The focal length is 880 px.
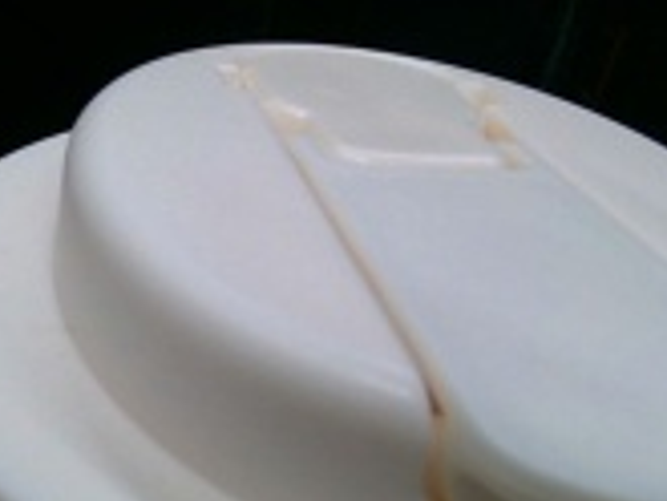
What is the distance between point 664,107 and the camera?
4.847 ft

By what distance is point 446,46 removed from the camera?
1.48m

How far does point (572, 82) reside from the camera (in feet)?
5.07

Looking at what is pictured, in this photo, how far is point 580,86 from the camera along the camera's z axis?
1.54 metres

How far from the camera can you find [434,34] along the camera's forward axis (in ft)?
4.87

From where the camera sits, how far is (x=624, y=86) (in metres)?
1.51

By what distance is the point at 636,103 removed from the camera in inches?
59.28

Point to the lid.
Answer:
(426, 345)
